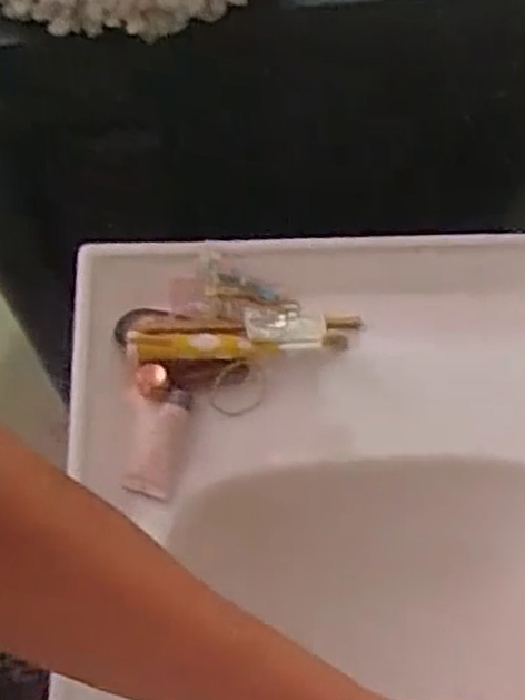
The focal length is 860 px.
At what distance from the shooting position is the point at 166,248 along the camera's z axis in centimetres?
61.1

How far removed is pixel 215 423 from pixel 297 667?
217 millimetres

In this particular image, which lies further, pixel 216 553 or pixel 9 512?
pixel 216 553

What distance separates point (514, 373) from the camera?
60.3 cm

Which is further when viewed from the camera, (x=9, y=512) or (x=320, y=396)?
(x=320, y=396)

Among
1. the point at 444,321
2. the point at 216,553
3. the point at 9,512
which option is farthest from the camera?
the point at 444,321

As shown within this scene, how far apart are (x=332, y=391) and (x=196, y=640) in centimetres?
24.4

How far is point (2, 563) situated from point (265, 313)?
0.865ft

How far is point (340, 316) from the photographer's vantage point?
2.019 feet

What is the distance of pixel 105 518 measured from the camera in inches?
15.67

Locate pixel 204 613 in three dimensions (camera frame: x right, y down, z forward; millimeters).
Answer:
(-26, 119, 393)

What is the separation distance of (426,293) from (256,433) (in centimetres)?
16.7

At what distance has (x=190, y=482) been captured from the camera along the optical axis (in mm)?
567

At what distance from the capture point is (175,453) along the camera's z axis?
0.57 metres

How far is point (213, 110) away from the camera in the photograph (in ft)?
2.18

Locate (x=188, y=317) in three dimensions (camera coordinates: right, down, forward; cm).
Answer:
(-4.9, -2.1, 58.8)

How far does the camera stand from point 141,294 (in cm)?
60.4

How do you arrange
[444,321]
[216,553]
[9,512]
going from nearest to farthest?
[9,512]
[216,553]
[444,321]

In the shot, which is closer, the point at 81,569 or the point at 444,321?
the point at 81,569

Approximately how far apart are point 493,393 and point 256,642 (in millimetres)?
283

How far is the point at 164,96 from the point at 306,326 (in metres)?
0.21

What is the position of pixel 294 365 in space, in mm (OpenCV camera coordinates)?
(23, 11, 600)

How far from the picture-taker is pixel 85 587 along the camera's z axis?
383mm
